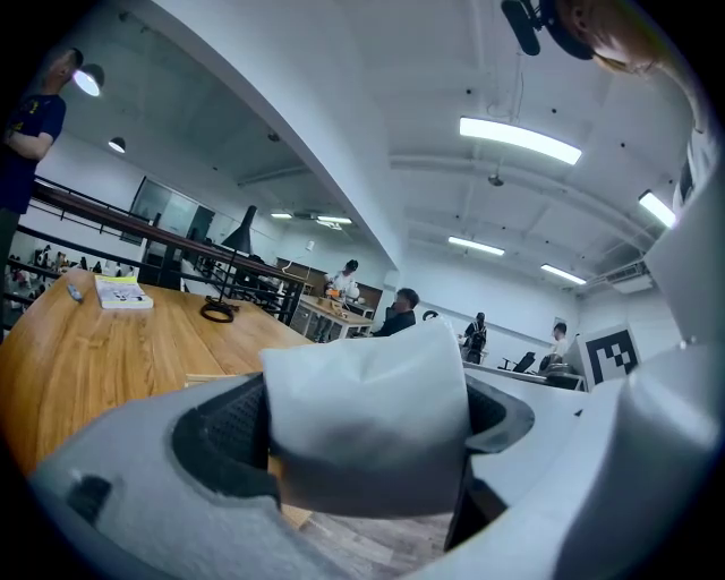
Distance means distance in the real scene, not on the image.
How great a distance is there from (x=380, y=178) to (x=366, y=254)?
3119mm

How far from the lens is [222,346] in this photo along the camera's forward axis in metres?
0.43

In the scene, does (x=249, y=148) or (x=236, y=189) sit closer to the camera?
(x=249, y=148)

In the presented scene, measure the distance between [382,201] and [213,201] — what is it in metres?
6.03

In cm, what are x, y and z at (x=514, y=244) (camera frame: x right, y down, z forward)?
(346.1, -101.7, 304.3)

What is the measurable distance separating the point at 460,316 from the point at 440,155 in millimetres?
3785

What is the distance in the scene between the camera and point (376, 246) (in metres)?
3.57

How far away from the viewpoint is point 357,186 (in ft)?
6.99

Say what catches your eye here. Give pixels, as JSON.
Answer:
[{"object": "packet", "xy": [368, 398]}]

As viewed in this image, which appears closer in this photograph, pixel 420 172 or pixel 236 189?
pixel 420 172

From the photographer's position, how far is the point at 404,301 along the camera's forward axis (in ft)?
6.04

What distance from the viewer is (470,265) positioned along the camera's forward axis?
4323 mm

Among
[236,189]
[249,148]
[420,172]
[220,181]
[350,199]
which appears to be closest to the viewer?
[350,199]

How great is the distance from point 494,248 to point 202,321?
421.6 centimetres

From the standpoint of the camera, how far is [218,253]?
1013 mm

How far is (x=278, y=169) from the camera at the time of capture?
3891mm

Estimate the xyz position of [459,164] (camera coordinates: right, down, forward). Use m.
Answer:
(1.590, -2.018, 2.198)

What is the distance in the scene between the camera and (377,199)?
8.989 ft
